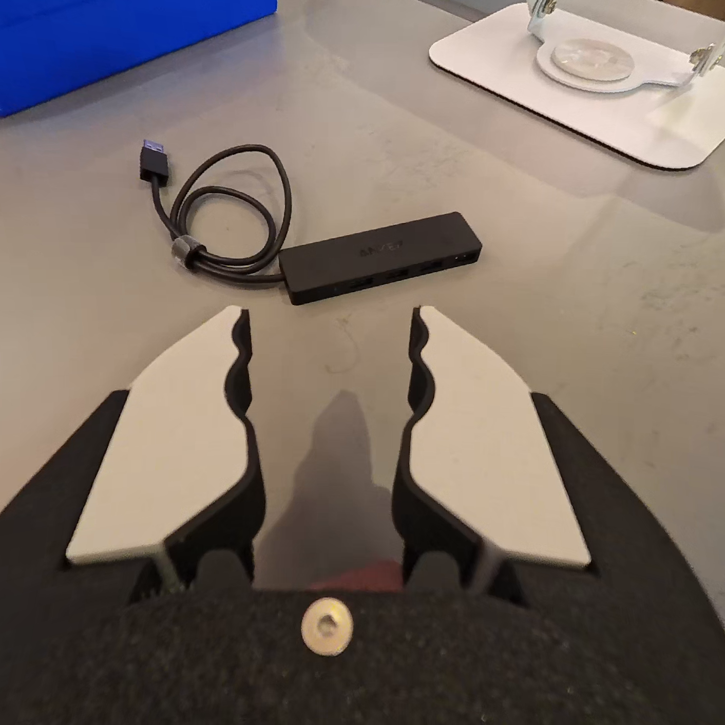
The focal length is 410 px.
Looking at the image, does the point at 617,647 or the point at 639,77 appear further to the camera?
the point at 639,77

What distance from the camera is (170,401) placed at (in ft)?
0.280

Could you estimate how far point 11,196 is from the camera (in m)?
0.235

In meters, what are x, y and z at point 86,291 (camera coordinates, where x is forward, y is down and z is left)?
(0.205, -0.039, 0.146)

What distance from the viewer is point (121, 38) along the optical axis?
0.292 m

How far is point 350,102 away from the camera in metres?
0.305

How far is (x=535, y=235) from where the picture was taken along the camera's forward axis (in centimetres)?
24.7

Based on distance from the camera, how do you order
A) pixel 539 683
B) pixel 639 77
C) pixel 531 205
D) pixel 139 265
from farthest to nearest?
pixel 639 77, pixel 531 205, pixel 139 265, pixel 539 683

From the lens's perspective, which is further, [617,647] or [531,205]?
[531,205]

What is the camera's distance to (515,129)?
0.299m

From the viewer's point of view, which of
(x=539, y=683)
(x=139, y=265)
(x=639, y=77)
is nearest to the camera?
(x=539, y=683)

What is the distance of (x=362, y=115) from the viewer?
0.298 m

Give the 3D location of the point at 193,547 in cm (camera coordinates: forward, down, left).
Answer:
(6.5, 2.8, 2.7)

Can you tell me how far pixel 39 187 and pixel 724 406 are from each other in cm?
39.0

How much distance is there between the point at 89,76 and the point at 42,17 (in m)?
0.046

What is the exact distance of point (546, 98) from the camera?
315mm

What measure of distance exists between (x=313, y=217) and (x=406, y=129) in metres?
0.113

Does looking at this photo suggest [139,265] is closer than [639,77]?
Yes

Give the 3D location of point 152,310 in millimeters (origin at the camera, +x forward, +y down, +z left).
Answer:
(203, -28, 108)

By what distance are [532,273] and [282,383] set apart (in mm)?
150

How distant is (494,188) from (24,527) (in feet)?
0.924

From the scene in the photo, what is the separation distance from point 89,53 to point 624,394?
415 millimetres

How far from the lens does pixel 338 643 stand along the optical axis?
52 mm
